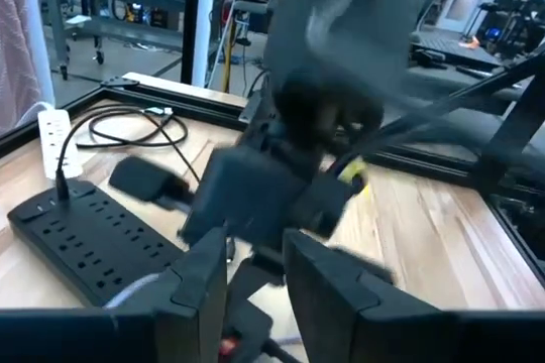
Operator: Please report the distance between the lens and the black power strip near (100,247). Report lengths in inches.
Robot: Its depth is about 12.6 inches.
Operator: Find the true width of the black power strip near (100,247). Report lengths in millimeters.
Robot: Probably around 96 millimeters.
